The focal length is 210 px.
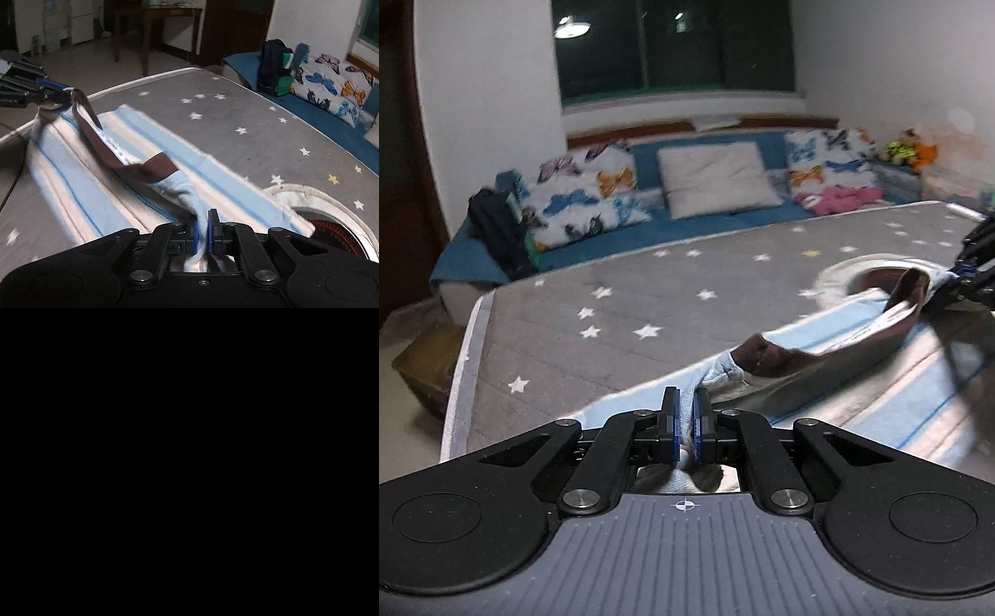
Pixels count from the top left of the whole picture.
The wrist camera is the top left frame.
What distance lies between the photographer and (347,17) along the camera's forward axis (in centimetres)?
110.4

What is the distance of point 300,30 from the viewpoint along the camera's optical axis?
149.6 centimetres

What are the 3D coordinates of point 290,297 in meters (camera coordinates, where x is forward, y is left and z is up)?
(0.041, -0.026, -0.037)

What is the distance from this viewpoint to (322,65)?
1.284 meters

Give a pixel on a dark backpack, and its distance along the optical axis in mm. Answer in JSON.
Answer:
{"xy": [276, 68], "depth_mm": 1186}

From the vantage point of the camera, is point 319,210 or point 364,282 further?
point 319,210

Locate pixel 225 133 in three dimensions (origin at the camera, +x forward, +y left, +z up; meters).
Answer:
(0.405, -0.069, 0.040)

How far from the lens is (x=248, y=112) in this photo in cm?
47.9

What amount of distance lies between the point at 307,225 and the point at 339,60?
1596mm

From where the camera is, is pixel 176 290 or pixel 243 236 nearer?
pixel 176 290

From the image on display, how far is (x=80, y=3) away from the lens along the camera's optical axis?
288.5 centimetres

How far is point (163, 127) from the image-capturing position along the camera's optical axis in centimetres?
39.4

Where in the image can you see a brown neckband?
[155, 169]

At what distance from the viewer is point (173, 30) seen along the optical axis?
2631mm

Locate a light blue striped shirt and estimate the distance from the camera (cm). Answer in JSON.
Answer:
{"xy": [159, 144], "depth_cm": 35.6}

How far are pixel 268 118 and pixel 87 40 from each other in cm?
444.4

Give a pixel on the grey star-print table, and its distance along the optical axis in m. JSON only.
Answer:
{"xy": [260, 110], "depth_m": 0.490}

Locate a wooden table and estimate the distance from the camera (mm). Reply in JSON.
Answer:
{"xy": [159, 17], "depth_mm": 1873}

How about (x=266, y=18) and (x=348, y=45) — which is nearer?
(x=348, y=45)

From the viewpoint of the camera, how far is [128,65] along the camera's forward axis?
2.494m

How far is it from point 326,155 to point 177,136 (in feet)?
1.038

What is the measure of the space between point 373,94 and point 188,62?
2.235m
